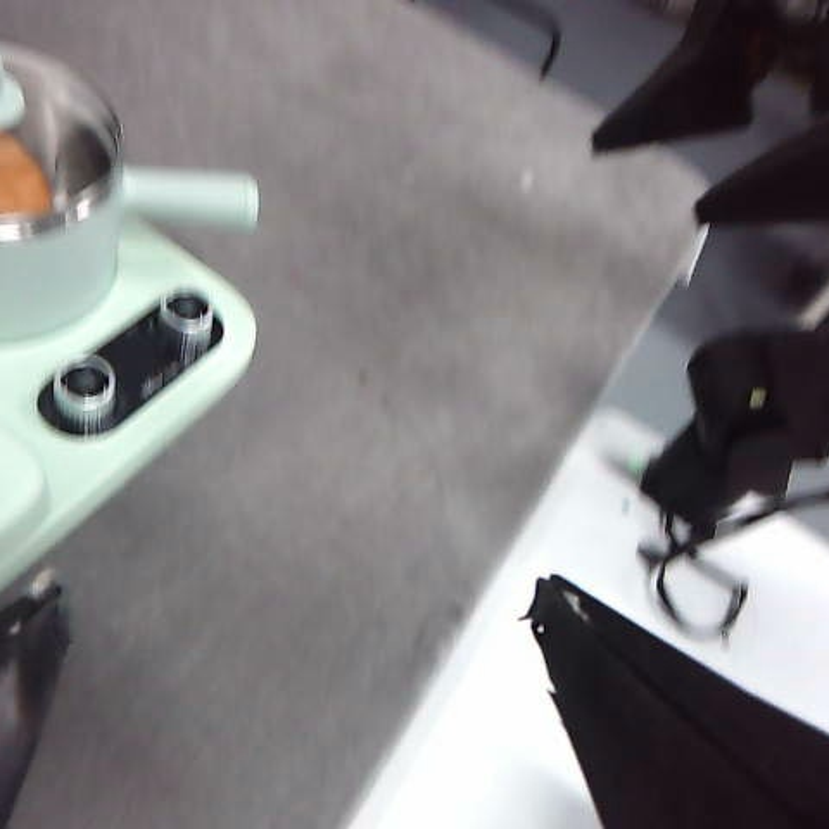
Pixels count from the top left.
Hey, how wide's the knob at [85, 387]? No need to be exact. Reply in plain English.
Answer:
33 mm wide.
